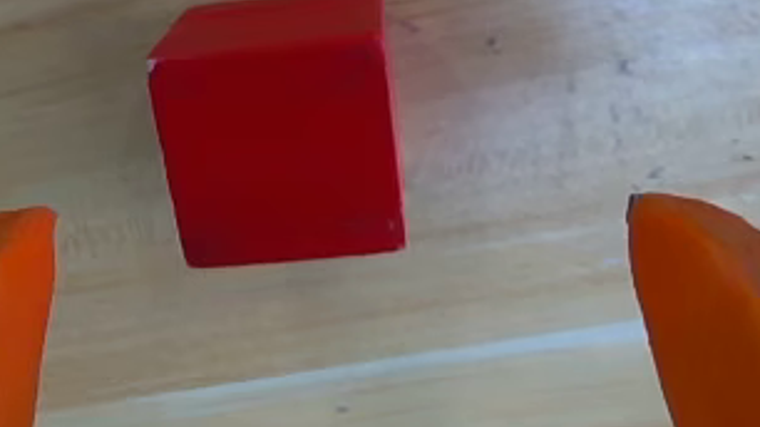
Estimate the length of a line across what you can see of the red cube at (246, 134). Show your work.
Actual span ≈ 4.0 cm
Opposite edges: (162, 145), (396, 116)
Apparent span = √((396 - 162)² + (145 - 116)²) = 236 px
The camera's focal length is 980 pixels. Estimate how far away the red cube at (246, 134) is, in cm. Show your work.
Distance from the camera = focal length × actual span / apparent span = 980 × 4.0 / 236 = 16.6 cm
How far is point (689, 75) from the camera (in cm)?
19.5
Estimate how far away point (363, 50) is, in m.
0.157
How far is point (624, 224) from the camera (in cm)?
21.0
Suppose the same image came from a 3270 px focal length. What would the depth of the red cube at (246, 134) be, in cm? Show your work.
Distance from the camera = focal length × actual span / apparent span = 3270 × 4.0 / 236 = 55.4 cm
